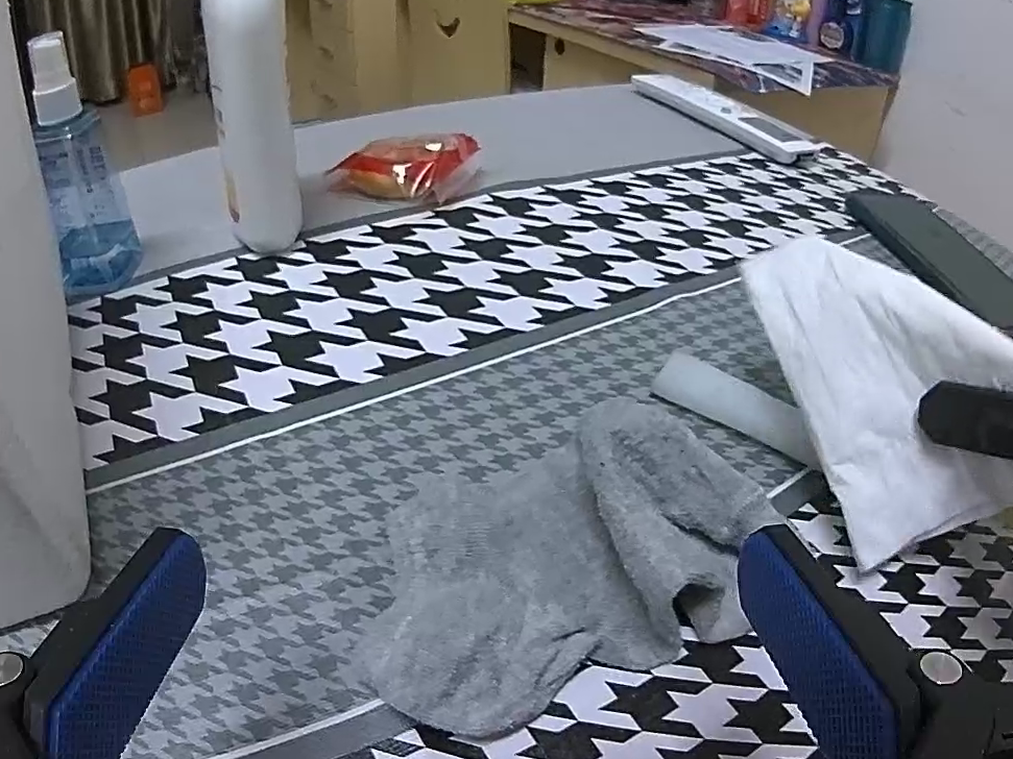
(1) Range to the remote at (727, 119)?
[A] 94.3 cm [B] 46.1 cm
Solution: B
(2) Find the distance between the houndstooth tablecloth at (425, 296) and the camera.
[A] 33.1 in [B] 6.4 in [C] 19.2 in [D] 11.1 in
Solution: D
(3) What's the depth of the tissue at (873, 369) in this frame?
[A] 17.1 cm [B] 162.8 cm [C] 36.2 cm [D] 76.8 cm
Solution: A
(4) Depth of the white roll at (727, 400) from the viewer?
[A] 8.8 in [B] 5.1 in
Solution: A
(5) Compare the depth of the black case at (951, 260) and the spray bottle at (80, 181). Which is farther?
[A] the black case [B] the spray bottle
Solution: A
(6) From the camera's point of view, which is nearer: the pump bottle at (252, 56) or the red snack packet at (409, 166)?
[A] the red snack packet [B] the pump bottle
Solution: B
